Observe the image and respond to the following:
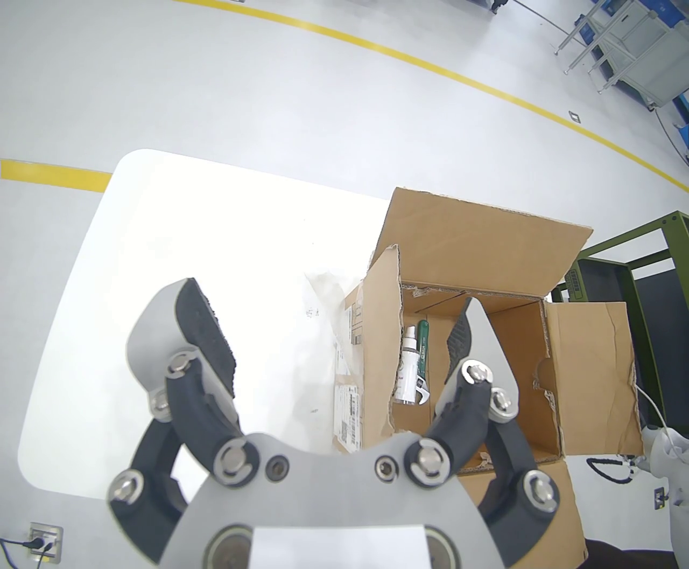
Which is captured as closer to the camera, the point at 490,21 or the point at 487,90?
the point at 487,90

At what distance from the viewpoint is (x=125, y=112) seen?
3.794 ft

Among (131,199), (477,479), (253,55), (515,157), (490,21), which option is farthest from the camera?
(490,21)

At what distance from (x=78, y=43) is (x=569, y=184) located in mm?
3232

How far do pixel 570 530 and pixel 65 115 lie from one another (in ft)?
6.856

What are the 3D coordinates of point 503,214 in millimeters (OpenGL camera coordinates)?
(203, 88, -303)

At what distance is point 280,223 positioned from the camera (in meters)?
0.512

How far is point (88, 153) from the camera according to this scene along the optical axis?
1.066 m

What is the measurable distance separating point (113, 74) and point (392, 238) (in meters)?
1.817

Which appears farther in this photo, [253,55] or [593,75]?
[593,75]

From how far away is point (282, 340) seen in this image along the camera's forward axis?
0.452 m

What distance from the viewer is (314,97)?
145.5cm

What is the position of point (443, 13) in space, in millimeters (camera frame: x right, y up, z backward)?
(961, 2428, -2087)

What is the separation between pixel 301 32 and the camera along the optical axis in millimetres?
1584

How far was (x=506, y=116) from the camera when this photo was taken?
6.053 ft

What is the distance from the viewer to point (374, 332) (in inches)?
10.27

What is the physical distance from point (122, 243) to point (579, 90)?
3887 millimetres

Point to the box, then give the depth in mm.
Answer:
(484, 254), 338 mm
